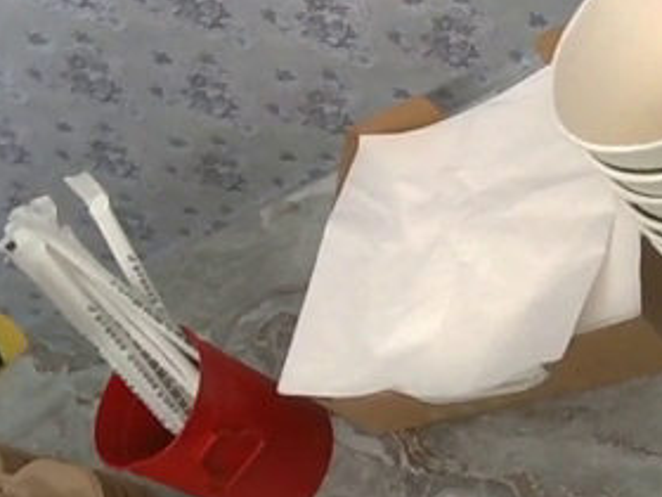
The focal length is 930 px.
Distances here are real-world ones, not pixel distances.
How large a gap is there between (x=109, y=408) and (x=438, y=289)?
22.1 cm

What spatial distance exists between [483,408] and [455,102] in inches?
10.87

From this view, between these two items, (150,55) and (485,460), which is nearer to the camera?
(485,460)

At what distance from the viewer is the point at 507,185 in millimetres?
544

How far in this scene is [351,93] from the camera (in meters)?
0.709

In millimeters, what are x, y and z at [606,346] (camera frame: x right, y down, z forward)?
(136, 48, 443)

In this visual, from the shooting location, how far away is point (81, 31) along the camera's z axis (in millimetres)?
678

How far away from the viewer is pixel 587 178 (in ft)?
1.651

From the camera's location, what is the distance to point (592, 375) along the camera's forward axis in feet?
1.532

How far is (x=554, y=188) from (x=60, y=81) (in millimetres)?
392

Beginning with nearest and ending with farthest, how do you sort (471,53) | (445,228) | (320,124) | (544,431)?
(544,431)
(445,228)
(471,53)
(320,124)

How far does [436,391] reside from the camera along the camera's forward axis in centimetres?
49.5

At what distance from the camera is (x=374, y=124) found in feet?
2.110

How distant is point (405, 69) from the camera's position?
68.6cm

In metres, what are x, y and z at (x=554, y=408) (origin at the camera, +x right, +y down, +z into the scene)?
(0.123, 0.087, 0.494)

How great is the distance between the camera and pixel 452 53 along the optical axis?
0.670 meters

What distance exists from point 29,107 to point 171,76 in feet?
0.394

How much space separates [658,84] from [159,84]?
1.459ft

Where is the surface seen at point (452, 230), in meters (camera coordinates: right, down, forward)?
(0.073, -0.010, 0.553)

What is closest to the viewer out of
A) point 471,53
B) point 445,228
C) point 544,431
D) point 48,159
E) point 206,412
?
point 544,431

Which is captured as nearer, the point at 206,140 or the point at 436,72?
the point at 436,72

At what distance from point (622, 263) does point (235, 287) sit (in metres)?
0.379

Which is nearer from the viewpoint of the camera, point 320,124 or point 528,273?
point 528,273
